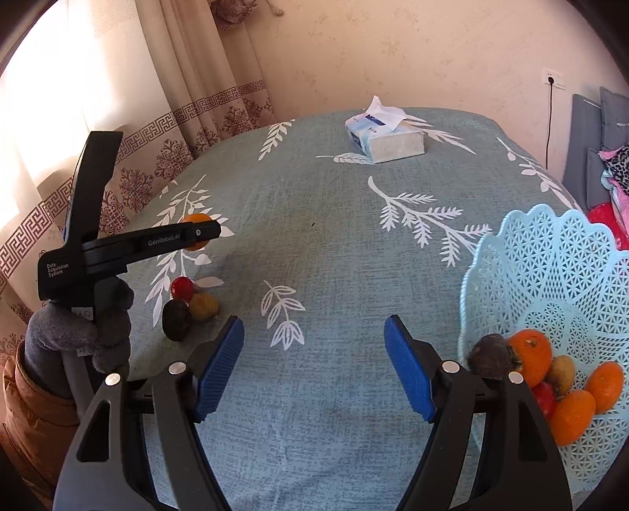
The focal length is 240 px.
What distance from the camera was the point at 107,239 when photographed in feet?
0.35

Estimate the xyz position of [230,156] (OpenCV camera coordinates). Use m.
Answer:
(-0.191, -0.239, 0.512)

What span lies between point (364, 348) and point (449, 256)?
0.11 m

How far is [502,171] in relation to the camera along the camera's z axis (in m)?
0.25

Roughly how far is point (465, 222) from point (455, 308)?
0.11m

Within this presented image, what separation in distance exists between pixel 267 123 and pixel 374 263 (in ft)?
3.58

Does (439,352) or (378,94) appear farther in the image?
(378,94)

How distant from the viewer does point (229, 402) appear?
0.15 meters

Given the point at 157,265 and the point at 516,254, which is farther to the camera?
the point at 157,265

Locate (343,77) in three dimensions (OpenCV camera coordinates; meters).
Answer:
(0.145, -0.824, 0.871)

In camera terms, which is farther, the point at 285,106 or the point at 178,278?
the point at 285,106

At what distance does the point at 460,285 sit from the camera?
171mm

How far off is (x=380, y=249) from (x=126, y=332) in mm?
231

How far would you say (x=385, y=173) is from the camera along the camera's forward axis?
304 mm

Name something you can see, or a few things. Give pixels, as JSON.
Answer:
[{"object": "light-blue lattice basket", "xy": [550, 251]}]

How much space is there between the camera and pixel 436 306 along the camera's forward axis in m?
0.17

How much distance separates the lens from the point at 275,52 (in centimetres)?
82.4

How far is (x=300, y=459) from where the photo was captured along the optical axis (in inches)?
4.35
